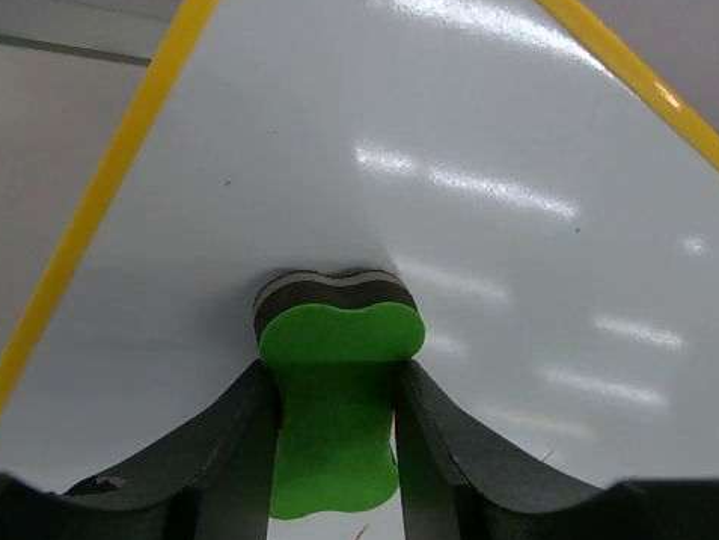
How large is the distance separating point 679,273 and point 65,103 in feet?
0.824

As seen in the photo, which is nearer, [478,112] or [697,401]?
[478,112]

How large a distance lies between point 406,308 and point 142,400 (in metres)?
0.076

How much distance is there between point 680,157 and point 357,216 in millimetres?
86

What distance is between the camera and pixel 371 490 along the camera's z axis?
0.153m

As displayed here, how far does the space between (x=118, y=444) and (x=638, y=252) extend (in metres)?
0.154

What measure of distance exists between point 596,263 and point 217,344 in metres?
0.105

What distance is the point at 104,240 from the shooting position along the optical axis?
13.5cm

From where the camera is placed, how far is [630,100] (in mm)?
146

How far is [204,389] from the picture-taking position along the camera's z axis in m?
0.154

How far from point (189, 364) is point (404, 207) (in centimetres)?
6.8

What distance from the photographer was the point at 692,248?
0.170 meters

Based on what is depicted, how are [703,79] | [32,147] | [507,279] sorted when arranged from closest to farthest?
[507,279]
[32,147]
[703,79]

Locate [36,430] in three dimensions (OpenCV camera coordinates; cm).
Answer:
(-8.6, 4.3, 15.1)

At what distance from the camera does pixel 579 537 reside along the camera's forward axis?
0.141 feet

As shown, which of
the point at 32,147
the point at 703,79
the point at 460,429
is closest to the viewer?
the point at 460,429

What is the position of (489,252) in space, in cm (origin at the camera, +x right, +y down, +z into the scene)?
(3.4, -0.4, 15.6)

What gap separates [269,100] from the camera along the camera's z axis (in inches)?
5.07

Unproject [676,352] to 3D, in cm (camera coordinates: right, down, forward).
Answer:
(10.0, 2.6, 18.7)

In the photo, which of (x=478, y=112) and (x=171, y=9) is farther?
(x=171, y=9)

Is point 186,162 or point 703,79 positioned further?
point 703,79

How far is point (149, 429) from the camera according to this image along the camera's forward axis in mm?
158

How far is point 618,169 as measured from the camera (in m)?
0.154
